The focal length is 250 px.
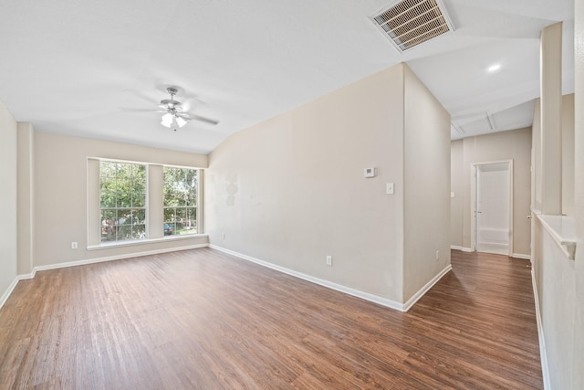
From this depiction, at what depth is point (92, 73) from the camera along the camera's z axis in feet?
9.03

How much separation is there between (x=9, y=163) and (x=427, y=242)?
5785 millimetres

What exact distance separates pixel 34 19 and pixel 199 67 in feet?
4.27

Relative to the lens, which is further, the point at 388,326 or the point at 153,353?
the point at 388,326

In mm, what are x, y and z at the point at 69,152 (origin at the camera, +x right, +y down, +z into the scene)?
(-4110, -793, 4547)

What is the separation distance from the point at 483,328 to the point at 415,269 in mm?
807

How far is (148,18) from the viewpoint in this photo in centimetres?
207

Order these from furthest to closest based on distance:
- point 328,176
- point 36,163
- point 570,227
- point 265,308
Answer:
point 36,163 → point 328,176 → point 265,308 → point 570,227

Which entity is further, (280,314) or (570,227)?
(280,314)

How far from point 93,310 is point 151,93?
275 cm

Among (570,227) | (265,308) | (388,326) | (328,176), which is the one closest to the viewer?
(570,227)

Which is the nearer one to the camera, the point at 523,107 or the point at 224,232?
the point at 523,107

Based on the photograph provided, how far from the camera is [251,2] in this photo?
1.93 metres

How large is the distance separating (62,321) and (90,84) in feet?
8.82

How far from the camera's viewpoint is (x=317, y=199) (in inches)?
142

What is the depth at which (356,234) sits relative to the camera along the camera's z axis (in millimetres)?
3143

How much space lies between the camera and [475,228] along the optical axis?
558 centimetres

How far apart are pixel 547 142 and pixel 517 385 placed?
200cm

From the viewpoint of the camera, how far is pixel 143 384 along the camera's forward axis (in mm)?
1694

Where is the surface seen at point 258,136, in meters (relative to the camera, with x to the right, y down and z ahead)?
(-0.64, -1.12, 4.71)

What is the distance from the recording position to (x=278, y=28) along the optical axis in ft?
7.30

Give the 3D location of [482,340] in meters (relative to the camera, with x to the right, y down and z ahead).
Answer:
(1.67, 1.27, 2.16)

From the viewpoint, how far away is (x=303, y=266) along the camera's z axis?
3.80 meters
